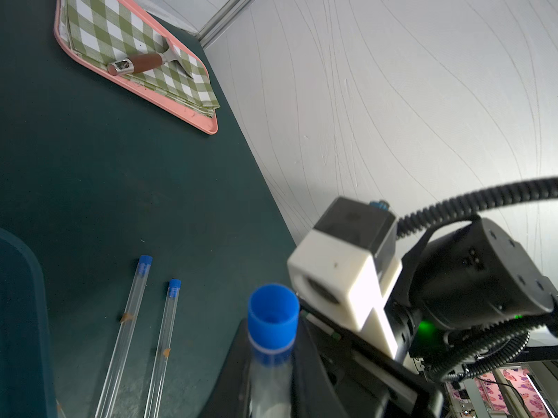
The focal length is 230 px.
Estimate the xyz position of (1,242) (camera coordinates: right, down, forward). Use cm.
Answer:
(-20.0, 2.3, 15.9)

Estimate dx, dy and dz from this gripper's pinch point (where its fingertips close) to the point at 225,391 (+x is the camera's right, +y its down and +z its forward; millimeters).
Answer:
(-10, -3, -35)

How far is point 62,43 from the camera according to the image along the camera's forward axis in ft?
0.956

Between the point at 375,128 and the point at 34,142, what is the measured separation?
641 mm

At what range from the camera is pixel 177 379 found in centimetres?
29.4

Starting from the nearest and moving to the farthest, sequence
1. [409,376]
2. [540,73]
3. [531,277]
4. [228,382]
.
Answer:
1. [228,382]
2. [409,376]
3. [531,277]
4. [540,73]

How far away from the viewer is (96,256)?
0.260 meters

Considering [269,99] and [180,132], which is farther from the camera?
[269,99]

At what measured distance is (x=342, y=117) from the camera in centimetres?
62.2

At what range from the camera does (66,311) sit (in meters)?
0.223

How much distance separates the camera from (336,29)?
0.574 metres

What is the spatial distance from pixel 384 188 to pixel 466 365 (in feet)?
1.589

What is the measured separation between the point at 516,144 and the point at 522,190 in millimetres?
599

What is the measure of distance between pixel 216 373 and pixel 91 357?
0.567 ft

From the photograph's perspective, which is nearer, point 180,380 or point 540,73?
point 180,380

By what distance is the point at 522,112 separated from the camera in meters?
0.510

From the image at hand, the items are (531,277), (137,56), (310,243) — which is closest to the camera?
(310,243)

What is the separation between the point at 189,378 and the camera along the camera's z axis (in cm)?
30.6

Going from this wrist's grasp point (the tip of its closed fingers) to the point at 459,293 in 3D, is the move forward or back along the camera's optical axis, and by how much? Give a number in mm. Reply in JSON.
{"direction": "forward", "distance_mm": 61}

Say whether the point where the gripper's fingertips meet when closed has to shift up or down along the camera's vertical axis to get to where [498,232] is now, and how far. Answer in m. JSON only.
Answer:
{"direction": "up", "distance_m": 0.033}

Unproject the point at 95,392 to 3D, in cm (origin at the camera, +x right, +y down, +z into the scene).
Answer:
(-17.8, 16.6, 22.3)

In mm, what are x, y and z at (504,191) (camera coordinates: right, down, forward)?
(101, -8, 110)

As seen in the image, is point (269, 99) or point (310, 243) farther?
point (269, 99)

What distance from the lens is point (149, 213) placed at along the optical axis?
33.5 cm

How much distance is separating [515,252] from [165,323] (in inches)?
13.90

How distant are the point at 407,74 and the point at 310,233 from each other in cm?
60.8

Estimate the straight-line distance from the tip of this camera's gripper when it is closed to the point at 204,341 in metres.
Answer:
0.300
